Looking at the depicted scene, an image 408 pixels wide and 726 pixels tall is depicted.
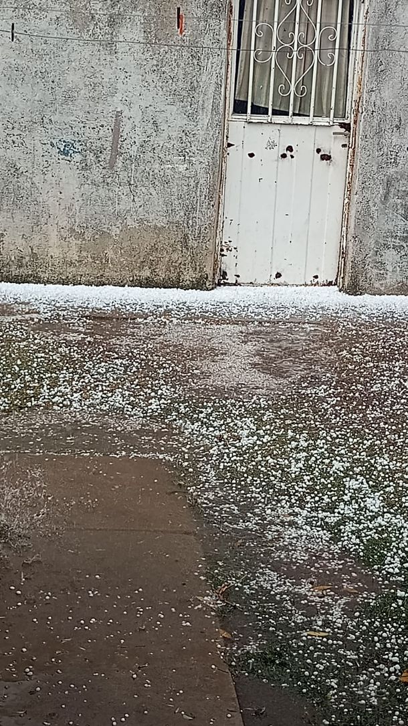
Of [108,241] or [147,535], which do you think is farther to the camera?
[108,241]

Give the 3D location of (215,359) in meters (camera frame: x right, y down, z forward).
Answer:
(0.07, -0.02, 5.58)

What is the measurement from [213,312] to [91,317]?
3.11ft

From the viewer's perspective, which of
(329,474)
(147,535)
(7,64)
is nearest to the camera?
(147,535)

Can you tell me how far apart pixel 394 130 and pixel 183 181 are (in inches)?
70.2

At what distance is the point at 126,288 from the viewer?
7.34 metres

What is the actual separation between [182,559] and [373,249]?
493 centimetres

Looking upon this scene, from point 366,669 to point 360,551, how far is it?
2.37ft

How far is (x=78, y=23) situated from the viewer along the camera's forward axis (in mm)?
7027

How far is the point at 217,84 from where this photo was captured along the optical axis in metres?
7.16

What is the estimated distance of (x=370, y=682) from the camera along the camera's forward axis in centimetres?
249

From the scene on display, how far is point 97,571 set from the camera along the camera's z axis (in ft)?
9.89

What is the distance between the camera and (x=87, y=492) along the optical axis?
3.65 meters

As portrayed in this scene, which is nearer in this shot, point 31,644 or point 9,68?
point 31,644

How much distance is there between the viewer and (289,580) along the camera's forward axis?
3029 millimetres

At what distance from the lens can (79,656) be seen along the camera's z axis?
2.54m

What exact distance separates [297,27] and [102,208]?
2152 mm

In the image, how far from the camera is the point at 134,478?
382 centimetres

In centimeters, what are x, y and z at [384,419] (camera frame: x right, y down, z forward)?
(94, 29, 469)

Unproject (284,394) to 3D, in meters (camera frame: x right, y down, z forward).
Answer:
(0.44, 0.17, 4.96)

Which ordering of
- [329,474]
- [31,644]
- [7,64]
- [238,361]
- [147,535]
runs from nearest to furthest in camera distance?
[31,644]
[147,535]
[329,474]
[238,361]
[7,64]

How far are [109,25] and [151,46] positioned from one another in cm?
36

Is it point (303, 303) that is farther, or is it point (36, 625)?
point (303, 303)
